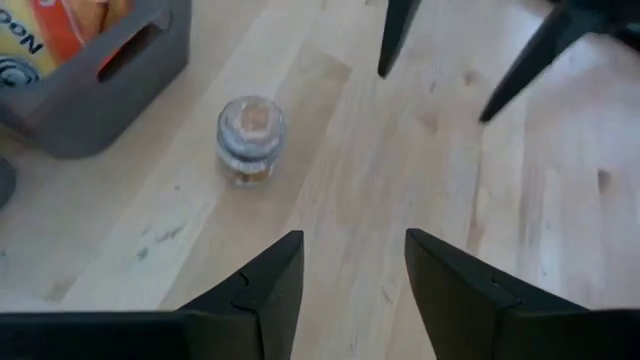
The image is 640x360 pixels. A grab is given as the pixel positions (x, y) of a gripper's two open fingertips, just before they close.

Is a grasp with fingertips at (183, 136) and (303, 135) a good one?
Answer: Yes

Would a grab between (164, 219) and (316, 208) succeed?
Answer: No

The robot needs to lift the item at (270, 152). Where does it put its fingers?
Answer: [[199, 138], [296, 155]]

